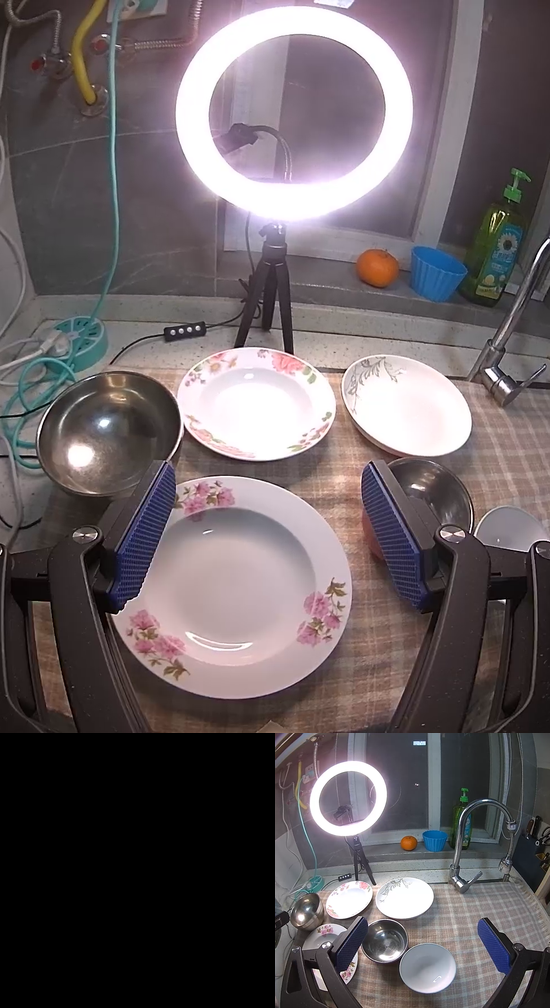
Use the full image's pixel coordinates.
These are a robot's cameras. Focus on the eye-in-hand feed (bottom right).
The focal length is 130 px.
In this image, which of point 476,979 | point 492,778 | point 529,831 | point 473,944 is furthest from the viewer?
point 492,778

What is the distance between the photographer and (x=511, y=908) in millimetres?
345

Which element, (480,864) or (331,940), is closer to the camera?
(331,940)

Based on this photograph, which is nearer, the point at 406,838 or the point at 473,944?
the point at 473,944

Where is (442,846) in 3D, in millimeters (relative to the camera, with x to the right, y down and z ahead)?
(130, -109, 558)

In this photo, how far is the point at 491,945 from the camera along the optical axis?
72 mm

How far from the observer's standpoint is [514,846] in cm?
53.1

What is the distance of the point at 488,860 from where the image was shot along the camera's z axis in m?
0.576

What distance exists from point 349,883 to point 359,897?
0.075 meters

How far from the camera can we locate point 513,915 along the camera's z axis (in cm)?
32.0

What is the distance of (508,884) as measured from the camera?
444 millimetres

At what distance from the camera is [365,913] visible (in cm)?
37.8

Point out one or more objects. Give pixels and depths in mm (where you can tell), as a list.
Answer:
- soap bottle [467,829]
- checked cloth [464,913]: 361 mm
- white bowl [428,968]: 229 mm
- small steel bowl [385,940]: 293 mm
- blue cup [434,840]: 524 mm
- grey-leaf plate [404,898]: 427 mm

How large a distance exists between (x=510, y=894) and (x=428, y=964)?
39.8 centimetres

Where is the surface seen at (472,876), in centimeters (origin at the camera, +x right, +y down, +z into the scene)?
(27.6, 2.3, 55.3)

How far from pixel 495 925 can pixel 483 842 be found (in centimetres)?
49.7

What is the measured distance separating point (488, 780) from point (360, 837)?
2.489 feet

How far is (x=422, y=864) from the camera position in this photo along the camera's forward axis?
591 mm
